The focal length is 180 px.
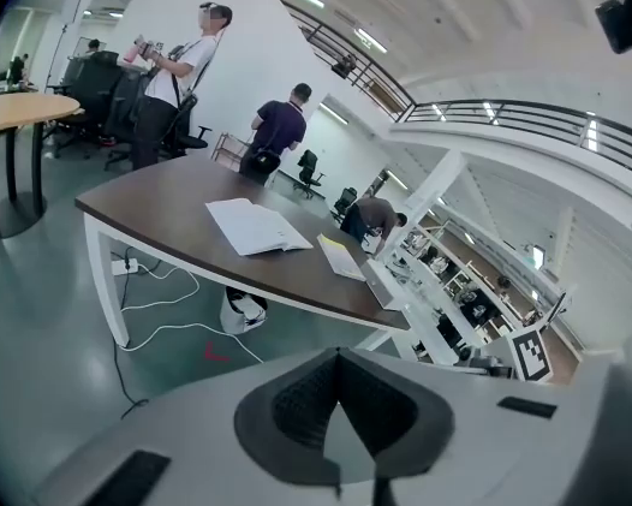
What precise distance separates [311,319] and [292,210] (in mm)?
948

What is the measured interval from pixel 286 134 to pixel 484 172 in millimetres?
3219

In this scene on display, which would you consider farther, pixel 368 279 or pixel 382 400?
pixel 368 279

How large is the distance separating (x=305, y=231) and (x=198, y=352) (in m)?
0.91

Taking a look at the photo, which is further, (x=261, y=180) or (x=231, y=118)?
(x=231, y=118)

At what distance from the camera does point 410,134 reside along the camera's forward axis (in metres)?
3.33

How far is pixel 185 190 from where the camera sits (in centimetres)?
60.1

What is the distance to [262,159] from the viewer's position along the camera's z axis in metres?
1.60

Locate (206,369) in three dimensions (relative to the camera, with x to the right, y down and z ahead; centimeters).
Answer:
(-61.2, 62.2, 80.8)

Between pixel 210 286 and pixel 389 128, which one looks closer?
pixel 210 286

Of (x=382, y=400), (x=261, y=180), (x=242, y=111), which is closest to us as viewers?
(x=382, y=400)

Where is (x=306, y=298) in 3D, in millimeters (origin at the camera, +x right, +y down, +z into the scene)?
(-29, 139, 543)

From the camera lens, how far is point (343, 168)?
518.5cm

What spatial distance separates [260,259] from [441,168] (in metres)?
2.99

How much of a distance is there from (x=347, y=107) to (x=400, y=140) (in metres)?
1.50

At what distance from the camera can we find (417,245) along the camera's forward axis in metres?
2.85

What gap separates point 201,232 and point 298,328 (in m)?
1.12

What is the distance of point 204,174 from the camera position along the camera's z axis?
2.590ft

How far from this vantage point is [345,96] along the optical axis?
11.697ft

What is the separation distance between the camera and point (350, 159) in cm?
506.1

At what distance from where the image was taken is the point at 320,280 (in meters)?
0.66

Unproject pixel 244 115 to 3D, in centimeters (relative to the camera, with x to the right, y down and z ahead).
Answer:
(-110.5, -206.5, 233.1)

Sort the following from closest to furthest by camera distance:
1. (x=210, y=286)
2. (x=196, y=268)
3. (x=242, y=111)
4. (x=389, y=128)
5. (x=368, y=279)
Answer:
(x=196, y=268), (x=368, y=279), (x=210, y=286), (x=242, y=111), (x=389, y=128)
